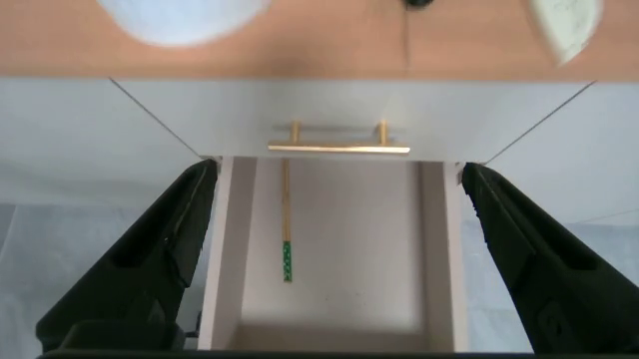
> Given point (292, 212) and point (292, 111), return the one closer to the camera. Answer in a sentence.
Point (292, 111) is nearer the lens.
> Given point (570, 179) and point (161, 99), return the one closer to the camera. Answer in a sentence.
Point (161, 99) is nearer the lens.
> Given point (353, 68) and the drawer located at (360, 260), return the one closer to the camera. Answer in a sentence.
Point (353, 68) is nearer the lens.
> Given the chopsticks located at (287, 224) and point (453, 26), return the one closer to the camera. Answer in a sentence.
Point (453, 26) is nearer the lens.
